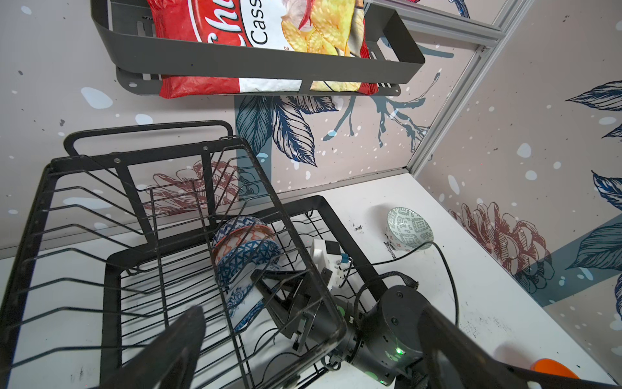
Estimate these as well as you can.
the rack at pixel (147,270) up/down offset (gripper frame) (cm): 21 down
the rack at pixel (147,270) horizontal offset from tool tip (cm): 28 to the left
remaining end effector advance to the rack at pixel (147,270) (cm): 23
